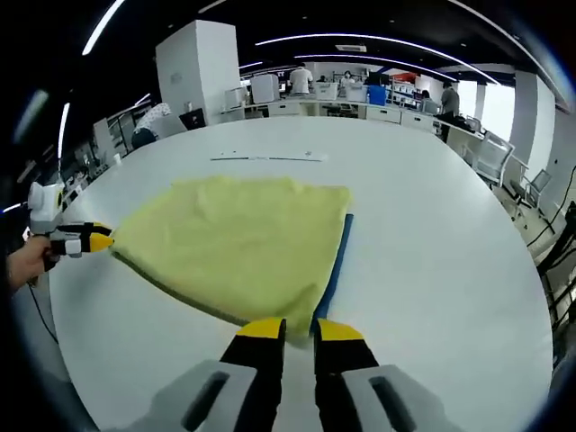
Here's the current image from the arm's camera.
(1) is the blue template at (334, 265) behind the point at (369, 83) depth-wise
Options: No | Yes
Solution: No
(2) is the point at (212, 115) behind the point at (396, 87) depth-wise
Options: No | Yes
Solution: No
(3) is the point at (343, 204) behind the point at (406, 298) depth-wise
Options: Yes | No
Solution: Yes
(4) is the point at (308, 301) behind the point at (313, 222) depth-wise
Options: Yes | No
Solution: No
(5) In the actual world, the blue template at (334, 265) is how far from the point at (343, 204)?
Options: 0.163 m | 0.095 m | 0.055 m | 0.282 m
Solution: 0.095 m
(6) Could you tell me how far apart the point at (313, 222) and the point at (406, 298) really are?
Options: 0.245 m | 0.125 m
Solution: 0.125 m
(7) Please compute the straight-line distance between the point at (369, 83) and the point at (308, 301).
Options: 6.019 m | 2.872 m
Solution: 6.019 m
